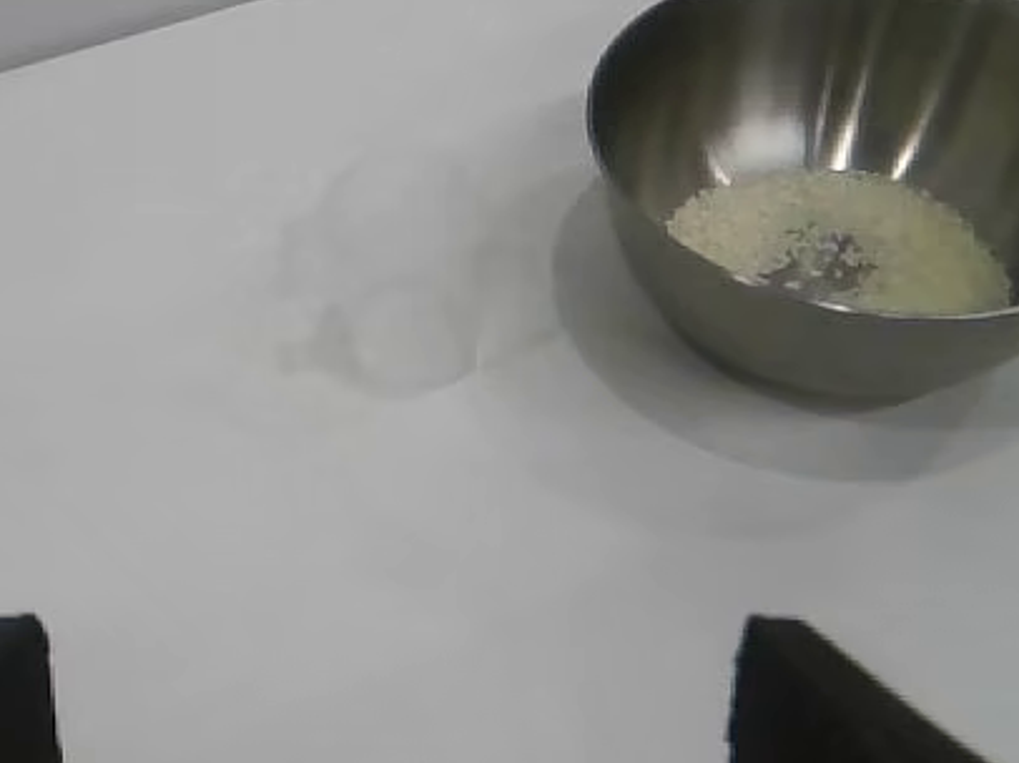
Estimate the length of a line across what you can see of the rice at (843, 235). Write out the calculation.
Real size ≈ 13.3 cm
Opposite edges: (689, 200), (1004, 273)
Size in the image = sqrt((1004 - 689)^2 + (273 - 200)^2) = 323 px
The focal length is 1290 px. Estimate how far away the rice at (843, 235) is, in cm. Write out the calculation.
Depth = focal length * real size / size in the image = 1290 * 13.3 / 323 = 53.1 cm
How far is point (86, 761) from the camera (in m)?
0.426
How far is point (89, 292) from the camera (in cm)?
56.8
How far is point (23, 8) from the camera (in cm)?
67.9
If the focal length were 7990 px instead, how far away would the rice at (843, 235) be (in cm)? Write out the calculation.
Depth = focal length * real size / size in the image = 7990 * 13.3 / 323 = 329.0 cm
